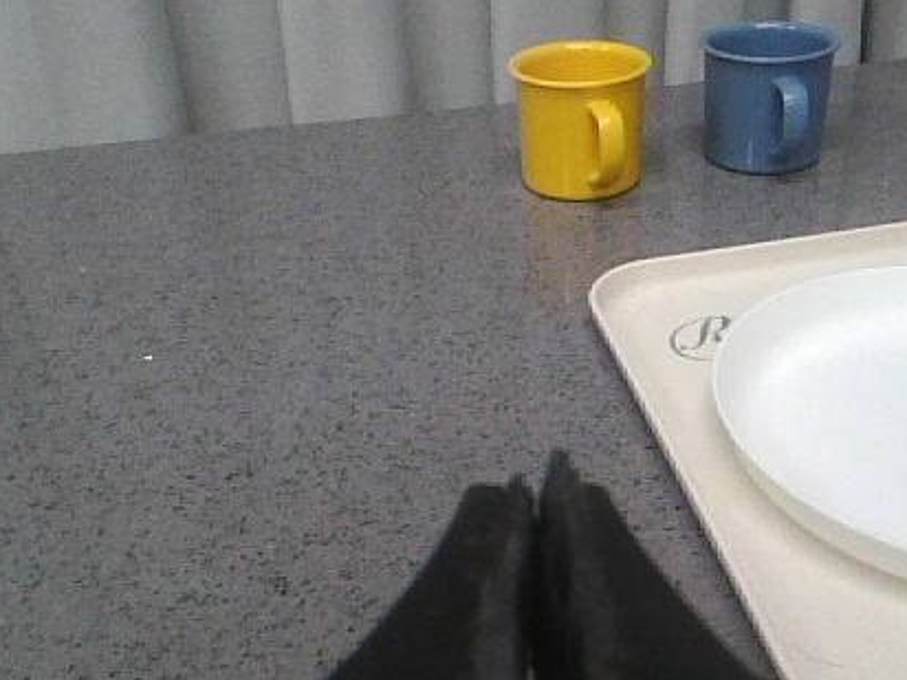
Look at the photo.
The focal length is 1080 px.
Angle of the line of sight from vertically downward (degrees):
60
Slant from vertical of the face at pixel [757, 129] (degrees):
2
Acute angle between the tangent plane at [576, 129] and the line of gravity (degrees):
7
